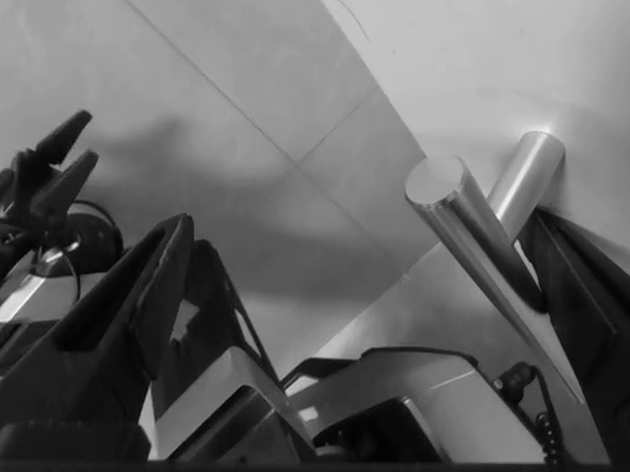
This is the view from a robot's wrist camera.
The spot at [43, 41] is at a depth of 50 cm.
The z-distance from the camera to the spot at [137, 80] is 55 cm.
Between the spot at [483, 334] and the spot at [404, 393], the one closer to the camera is the spot at [404, 393].
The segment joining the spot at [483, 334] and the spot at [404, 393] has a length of 24 cm.
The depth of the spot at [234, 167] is 68 cm.
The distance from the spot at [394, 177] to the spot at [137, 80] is 45 cm.
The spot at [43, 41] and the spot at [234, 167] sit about 29 cm from each other.
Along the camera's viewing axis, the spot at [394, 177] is 78 cm out.
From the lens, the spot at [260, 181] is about 71 cm away.
